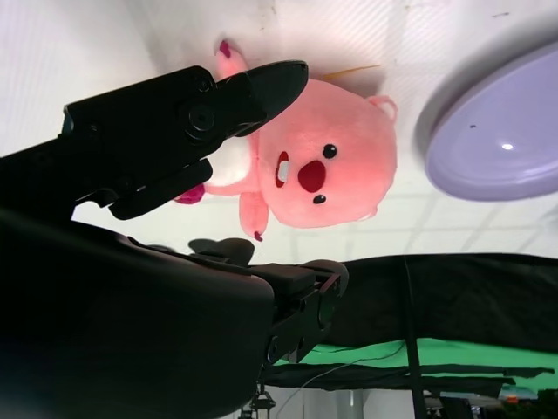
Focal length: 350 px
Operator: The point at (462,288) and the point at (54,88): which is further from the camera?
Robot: The point at (462,288)
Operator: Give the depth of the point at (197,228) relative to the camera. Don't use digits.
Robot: Four hundred sixty-eight millimetres
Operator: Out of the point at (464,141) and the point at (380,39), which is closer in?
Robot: The point at (380,39)
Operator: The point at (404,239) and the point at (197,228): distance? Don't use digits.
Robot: Three hundred five millimetres
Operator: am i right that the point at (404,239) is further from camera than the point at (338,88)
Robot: Yes
